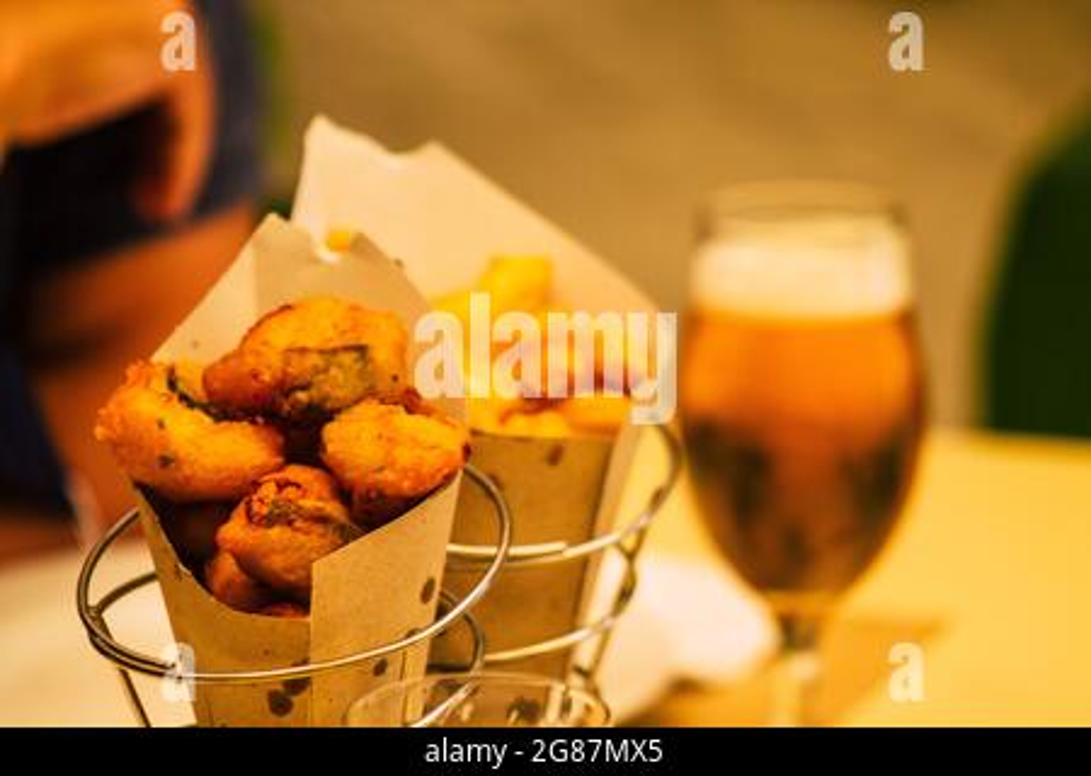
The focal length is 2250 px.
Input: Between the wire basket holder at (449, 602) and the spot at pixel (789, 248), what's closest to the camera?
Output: the wire basket holder at (449, 602)
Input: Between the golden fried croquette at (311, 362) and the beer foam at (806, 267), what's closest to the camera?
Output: the golden fried croquette
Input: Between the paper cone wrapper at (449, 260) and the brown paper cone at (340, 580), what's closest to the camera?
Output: the brown paper cone
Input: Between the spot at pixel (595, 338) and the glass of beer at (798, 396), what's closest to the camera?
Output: the spot at pixel (595, 338)
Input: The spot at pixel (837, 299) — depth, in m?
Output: about 0.795 m
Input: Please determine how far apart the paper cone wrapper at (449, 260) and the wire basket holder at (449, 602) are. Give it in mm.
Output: about 116 mm
